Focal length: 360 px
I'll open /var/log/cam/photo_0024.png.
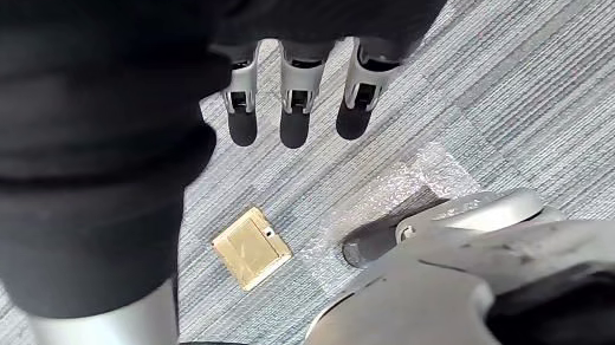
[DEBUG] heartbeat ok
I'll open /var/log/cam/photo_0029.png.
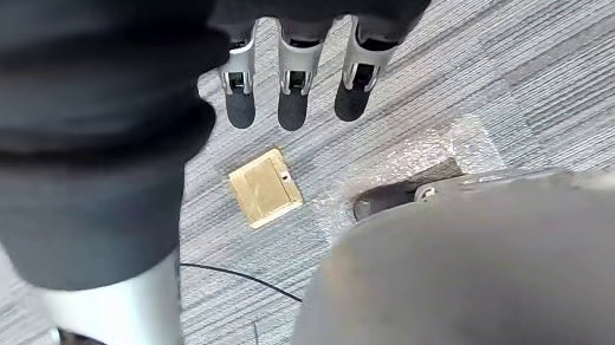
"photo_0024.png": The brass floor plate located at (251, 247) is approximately 10.5 cm in width.
